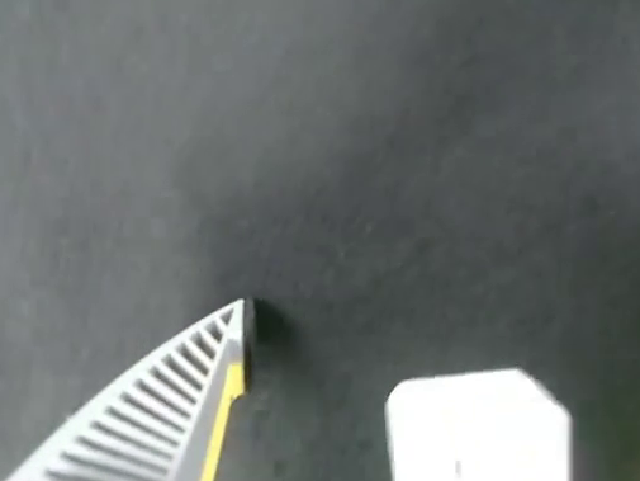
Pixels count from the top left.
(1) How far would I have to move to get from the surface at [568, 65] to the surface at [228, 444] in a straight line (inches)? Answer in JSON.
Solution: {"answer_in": 4}
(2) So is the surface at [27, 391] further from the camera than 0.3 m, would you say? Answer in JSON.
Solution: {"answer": false}
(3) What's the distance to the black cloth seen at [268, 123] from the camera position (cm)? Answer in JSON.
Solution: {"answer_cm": 12}
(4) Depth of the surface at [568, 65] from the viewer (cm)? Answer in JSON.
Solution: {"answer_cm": 12}
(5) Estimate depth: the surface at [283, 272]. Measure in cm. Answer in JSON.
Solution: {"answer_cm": 12}
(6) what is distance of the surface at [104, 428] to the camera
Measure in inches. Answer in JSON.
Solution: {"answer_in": 3}
